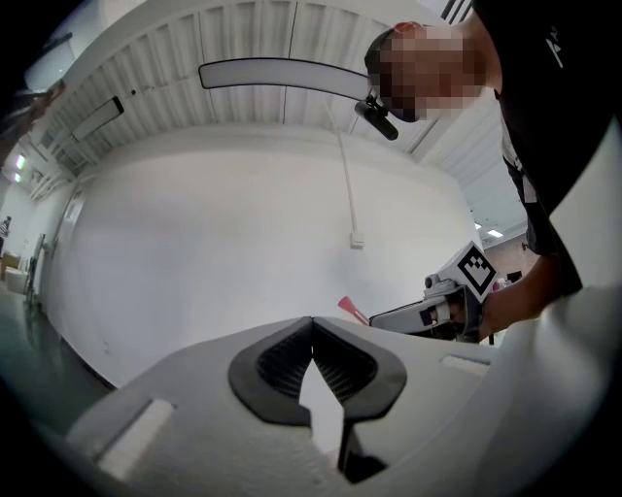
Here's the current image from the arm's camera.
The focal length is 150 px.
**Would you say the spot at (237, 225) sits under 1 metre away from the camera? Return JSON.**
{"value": true}

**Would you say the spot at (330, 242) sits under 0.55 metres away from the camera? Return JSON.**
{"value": false}

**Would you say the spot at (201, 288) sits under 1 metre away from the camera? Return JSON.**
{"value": true}

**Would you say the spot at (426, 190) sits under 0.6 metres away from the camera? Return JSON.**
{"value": false}

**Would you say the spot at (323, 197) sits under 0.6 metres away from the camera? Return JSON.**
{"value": false}

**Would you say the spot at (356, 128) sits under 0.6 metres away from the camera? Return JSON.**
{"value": false}

